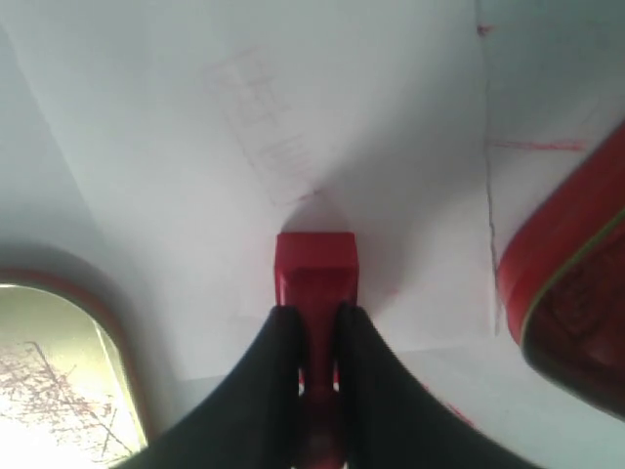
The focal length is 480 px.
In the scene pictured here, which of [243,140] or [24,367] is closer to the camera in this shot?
[243,140]

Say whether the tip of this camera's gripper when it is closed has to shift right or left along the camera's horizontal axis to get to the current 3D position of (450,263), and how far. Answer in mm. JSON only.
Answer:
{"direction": "right", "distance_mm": 37}

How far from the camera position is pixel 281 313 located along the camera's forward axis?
10.9cm

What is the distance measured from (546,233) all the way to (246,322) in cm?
8.6

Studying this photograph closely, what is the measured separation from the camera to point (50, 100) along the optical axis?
11.4cm

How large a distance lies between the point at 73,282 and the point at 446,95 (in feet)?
0.370

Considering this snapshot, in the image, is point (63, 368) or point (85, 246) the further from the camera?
point (63, 368)

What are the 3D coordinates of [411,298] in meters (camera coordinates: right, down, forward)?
(0.029, 0.025, 0.139)

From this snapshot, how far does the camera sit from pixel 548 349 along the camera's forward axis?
0.127m

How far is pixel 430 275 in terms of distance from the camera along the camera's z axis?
0.135m

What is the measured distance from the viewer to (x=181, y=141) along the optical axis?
0.386 feet

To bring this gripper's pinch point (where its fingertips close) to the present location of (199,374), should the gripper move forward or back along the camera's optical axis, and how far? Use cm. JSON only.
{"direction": "forward", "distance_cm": 3.6}

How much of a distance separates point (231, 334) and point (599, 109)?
115 mm

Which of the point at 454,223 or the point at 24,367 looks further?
the point at 24,367

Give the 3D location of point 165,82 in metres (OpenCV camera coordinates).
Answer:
(-0.033, -0.030, 0.111)

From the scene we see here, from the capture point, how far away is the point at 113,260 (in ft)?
0.443

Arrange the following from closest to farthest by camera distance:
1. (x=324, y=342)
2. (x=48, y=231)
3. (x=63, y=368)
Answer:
1. (x=324, y=342)
2. (x=48, y=231)
3. (x=63, y=368)

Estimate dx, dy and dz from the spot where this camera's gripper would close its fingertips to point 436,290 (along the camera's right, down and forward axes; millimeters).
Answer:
(34, -10, 18)

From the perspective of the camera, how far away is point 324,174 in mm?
121

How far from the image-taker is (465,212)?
4.94 inches

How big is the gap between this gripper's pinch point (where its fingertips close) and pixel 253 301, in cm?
2.9

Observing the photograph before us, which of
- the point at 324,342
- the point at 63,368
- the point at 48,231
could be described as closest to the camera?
the point at 324,342

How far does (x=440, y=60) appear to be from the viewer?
10.7cm

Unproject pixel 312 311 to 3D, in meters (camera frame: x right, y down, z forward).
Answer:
(0.000, 0.022, 0.108)

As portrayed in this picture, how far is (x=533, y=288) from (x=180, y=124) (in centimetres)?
9.3

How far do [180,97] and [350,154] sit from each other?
42 mm

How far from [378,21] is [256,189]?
0.161 ft
